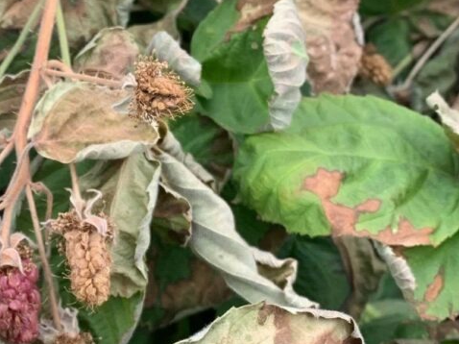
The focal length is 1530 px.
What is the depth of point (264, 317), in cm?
40.9
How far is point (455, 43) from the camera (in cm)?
54.9
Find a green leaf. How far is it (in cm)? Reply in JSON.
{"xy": [357, 173], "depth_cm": 46.4}
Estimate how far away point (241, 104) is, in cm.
45.8
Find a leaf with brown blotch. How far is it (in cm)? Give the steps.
Pixel: (87, 125)
Edge pixels: (33, 119), (157, 131)
Size in the image = √((157 − 33)² + (131 − 119)²) = 125 px
True size ≈ 3.4 cm
Distance = focal length × true size / size in the image = 1530 × 3.4 / 125 = 41.6 cm
